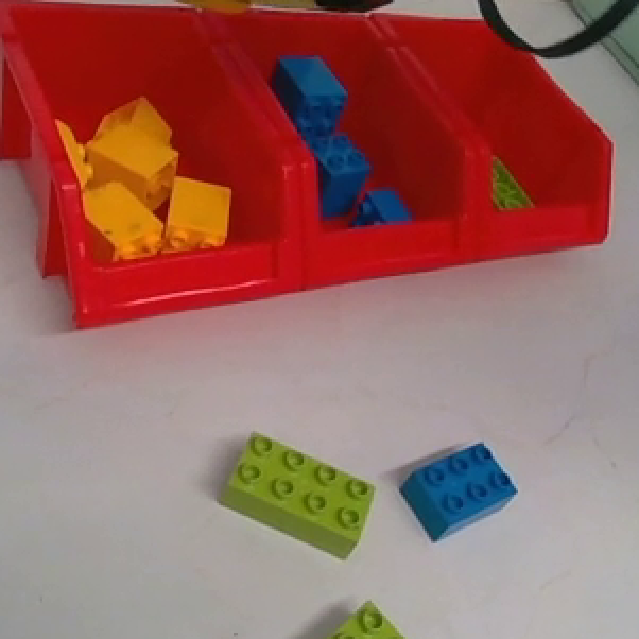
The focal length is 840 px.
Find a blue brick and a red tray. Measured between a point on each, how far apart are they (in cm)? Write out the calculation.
Blue brick: pixel (463, 487), depth ≈ 40.7 cm
Red tray: pixel (444, 100), depth ≈ 51.4 cm
Offset in the image plane ≈ 21.9 cm
Depth offset = 51.4 - 40.7 = 10.7 cm
Total distance = √(offset in the image plane² + depth offset²) = √(21.9² + 10.7²) = 24.4 cm
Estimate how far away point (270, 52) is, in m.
0.518
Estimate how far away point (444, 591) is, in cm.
38.9
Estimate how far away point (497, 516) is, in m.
0.427
